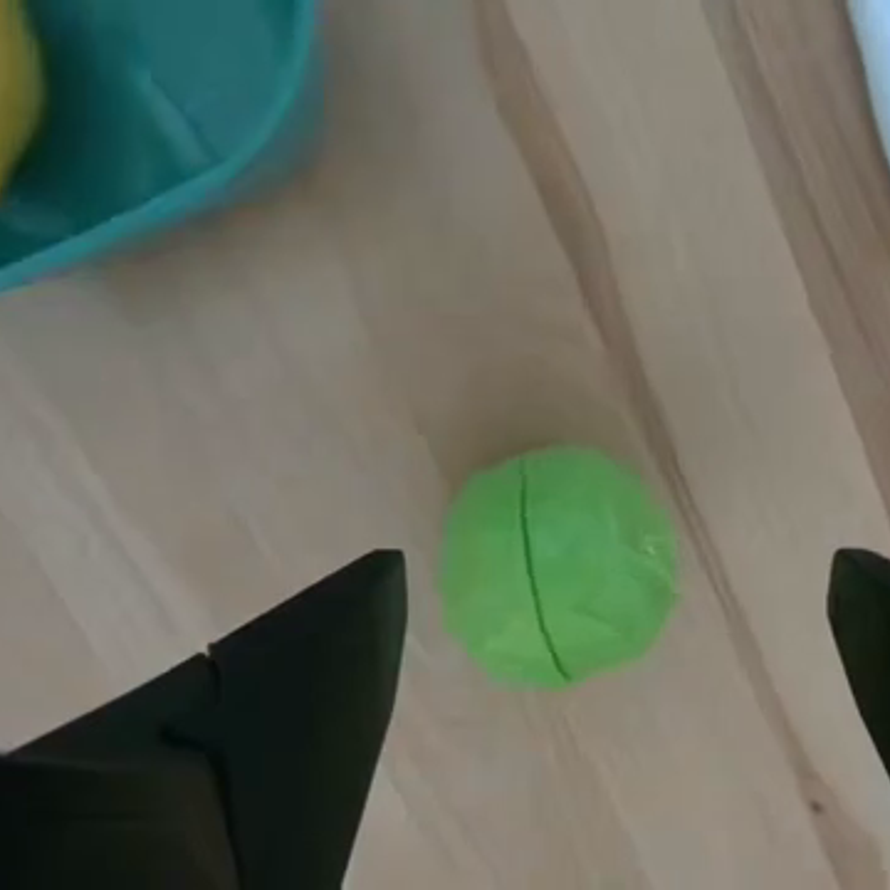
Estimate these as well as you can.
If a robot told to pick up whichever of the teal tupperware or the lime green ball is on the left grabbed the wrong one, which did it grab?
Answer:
the lime green ball
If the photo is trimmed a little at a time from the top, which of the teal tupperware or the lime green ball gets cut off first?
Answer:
the teal tupperware
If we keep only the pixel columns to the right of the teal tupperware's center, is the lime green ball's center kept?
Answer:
yes
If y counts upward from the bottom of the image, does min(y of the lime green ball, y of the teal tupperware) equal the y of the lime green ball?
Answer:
yes
